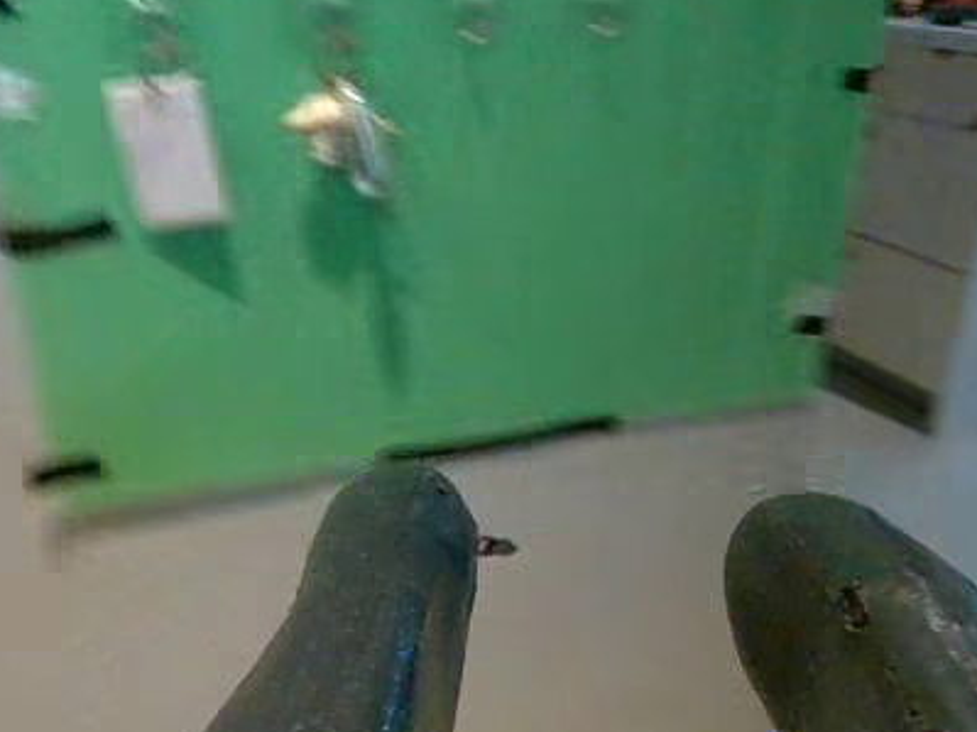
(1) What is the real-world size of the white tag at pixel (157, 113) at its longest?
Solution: 7.4 cm
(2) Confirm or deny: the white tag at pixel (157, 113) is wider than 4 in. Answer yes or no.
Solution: No
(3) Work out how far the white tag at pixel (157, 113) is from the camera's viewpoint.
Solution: 52.1 cm
